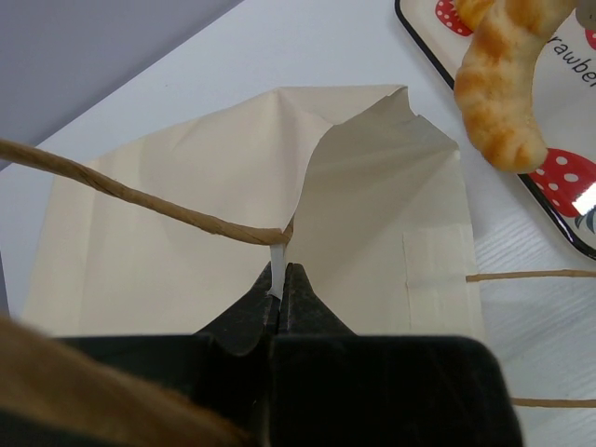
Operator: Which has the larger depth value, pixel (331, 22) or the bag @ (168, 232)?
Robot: pixel (331, 22)
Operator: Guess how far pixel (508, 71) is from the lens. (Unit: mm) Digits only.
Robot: 219
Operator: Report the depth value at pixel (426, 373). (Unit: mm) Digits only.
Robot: 33
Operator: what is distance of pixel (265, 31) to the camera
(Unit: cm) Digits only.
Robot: 44.4
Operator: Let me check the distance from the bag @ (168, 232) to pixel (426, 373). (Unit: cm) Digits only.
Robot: 32.4
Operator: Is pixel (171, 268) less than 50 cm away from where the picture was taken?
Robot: yes
